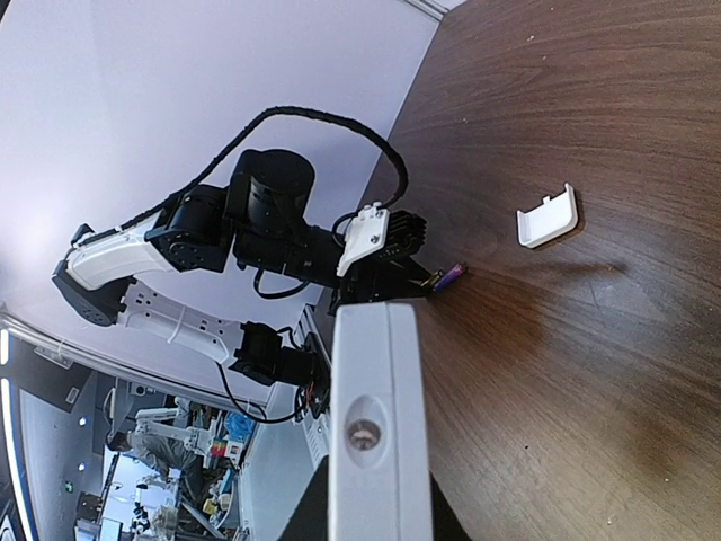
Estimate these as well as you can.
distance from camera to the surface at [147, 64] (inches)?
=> roughly 23.5 inches
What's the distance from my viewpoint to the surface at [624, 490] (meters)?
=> roughly 0.155 meters
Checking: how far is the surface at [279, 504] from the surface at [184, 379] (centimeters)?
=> roughly 37.7 centimeters
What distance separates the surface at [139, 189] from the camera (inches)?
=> roughly 26.0 inches
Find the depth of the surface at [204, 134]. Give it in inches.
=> roughly 26.3 inches
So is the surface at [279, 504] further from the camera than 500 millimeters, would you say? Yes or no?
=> yes
